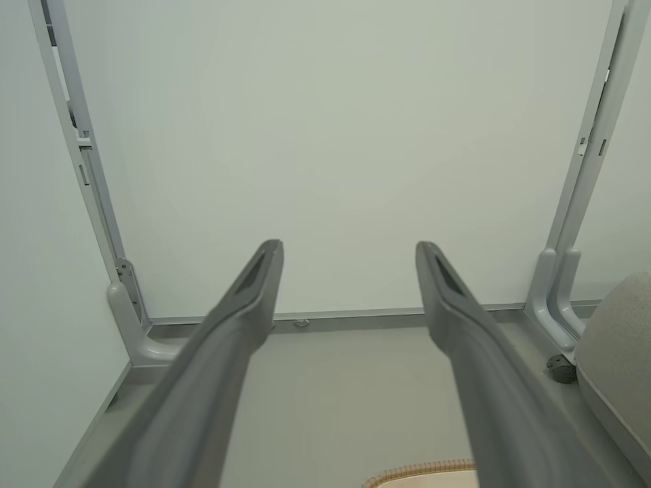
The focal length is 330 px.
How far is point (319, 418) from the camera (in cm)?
63.3
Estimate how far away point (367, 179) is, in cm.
67.1
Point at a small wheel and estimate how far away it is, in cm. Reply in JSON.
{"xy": [563, 370], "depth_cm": 70.8}
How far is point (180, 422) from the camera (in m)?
0.06
